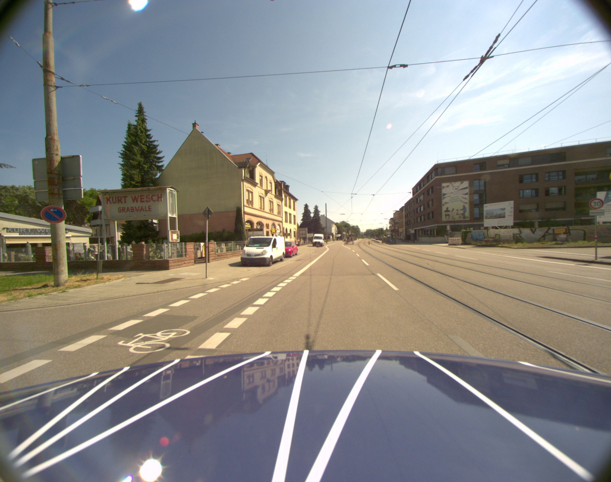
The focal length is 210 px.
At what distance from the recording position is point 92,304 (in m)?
5.87

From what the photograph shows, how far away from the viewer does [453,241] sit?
3267 centimetres

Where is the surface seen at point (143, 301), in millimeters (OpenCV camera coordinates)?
(-4728, 1679, 6222)

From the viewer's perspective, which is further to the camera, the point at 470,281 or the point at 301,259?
the point at 301,259

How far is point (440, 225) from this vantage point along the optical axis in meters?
47.3

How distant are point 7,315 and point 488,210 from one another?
39484 millimetres

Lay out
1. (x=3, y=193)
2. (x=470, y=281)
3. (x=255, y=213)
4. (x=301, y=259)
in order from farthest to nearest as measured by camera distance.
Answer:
(x=3, y=193) → (x=255, y=213) → (x=301, y=259) → (x=470, y=281)

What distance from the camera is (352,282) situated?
25.9ft

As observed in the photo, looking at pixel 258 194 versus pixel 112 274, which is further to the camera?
pixel 258 194

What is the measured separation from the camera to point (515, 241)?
26194mm

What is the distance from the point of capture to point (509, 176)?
42846 mm

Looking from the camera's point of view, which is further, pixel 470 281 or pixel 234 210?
pixel 234 210

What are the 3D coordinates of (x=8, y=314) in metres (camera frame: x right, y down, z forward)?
(-7.30, 1.74, 5.25)

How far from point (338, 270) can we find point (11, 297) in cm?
1161

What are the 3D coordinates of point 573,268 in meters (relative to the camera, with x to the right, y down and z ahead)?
(12.36, 1.19, 9.95)

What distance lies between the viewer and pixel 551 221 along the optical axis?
39.3 metres

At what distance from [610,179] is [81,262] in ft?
113

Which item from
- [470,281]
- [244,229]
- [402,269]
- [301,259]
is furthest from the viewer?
[244,229]

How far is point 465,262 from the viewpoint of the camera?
508 inches

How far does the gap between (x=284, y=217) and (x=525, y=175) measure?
48.5 m

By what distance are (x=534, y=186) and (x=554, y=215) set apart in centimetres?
641

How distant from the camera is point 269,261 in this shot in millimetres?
13245

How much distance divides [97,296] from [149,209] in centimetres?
695
